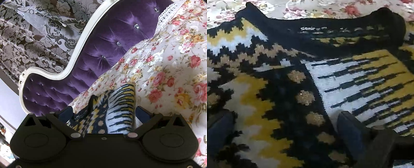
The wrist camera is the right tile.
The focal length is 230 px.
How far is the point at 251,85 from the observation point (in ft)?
0.489

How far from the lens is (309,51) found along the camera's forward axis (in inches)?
7.98

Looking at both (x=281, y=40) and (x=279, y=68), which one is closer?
(x=279, y=68)

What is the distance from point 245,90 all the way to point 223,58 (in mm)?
55

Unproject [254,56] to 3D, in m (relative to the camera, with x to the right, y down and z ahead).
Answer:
(-0.046, -0.023, 0.188)

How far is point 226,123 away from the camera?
11.7 cm

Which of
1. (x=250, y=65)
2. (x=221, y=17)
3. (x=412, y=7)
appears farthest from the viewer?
(x=412, y=7)

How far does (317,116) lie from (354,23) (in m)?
0.157

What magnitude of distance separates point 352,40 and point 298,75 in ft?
0.315

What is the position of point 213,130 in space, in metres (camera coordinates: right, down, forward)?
(-0.047, 0.024, 0.105)

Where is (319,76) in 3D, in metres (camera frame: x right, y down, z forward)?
(0.006, -0.005, 0.165)

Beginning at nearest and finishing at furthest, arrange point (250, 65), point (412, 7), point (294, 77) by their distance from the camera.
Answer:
1. point (294, 77)
2. point (250, 65)
3. point (412, 7)

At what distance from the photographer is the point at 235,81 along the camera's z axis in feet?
0.494

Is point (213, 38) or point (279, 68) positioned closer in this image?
point (279, 68)

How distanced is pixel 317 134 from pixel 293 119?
0.017 m

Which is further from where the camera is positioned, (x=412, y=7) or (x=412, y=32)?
(x=412, y=7)

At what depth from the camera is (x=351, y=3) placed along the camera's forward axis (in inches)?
11.94

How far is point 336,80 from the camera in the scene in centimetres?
16.5

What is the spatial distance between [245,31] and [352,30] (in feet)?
0.378

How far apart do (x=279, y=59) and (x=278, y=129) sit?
0.244ft

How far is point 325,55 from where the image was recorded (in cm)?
20.1

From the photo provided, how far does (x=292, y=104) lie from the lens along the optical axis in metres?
0.143

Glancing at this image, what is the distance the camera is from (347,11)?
0.954 ft
